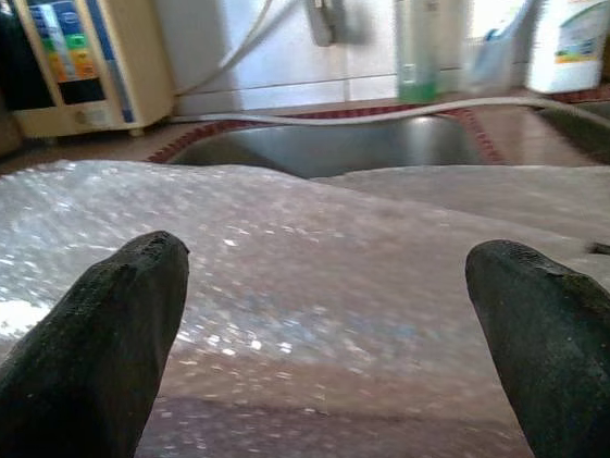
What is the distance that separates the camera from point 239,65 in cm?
74.8

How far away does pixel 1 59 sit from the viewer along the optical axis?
2.084 ft

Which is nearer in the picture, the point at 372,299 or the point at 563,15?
the point at 372,299

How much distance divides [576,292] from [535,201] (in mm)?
238

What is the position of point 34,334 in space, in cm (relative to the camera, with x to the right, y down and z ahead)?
(-3.9, 1.5, 6.2)

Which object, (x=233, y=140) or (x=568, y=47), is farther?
(x=233, y=140)

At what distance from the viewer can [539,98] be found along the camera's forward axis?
61.8 centimetres

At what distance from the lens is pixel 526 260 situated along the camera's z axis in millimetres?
86

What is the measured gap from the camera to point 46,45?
613 mm

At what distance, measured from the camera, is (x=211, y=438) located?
0.28 metres

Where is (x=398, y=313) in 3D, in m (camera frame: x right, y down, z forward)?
(0.047, 0.042, 0.218)

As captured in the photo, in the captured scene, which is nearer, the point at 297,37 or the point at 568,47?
the point at 568,47

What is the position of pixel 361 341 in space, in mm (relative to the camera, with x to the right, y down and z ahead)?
(28, 57, 220)

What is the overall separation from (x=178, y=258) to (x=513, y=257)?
71 mm

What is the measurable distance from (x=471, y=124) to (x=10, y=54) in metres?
0.66

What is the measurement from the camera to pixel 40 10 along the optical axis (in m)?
0.59

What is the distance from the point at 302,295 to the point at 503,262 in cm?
15.8

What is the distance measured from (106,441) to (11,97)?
2.515 feet

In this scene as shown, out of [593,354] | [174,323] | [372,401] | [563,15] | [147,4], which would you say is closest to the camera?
[593,354]

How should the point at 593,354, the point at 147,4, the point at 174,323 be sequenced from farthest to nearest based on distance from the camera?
the point at 147,4
the point at 174,323
the point at 593,354

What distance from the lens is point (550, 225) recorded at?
255 mm

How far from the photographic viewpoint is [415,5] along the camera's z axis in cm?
60.9

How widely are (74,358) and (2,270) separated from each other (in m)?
0.29
